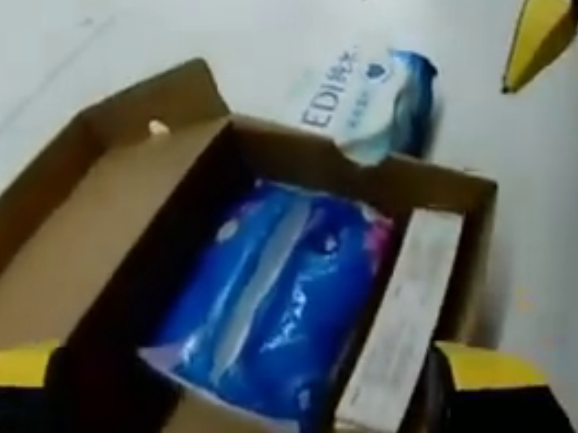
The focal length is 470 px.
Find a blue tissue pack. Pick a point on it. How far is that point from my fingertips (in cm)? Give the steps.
Where the fingertips would meet: at (228, 333), depth ≈ 12.4 cm
Blue tissue pack: at (253, 335), depth ≈ 20.8 cm
Ahead = object depth - fingertip depth = 20.8 - 12.4 = 8.4 cm
Right of the fingertips ≈ 1.0 cm
Down from the fingertips ≈ 3.5 cm
Straight-line distance = sqrt(ahead^2 + right^2 + down^2) = sqrt(8.4^2 + 1.0^2 + 3.5^2) = 9.2 cm
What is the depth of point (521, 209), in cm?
28.4
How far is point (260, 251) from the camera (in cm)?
23.8
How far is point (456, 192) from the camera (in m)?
0.218
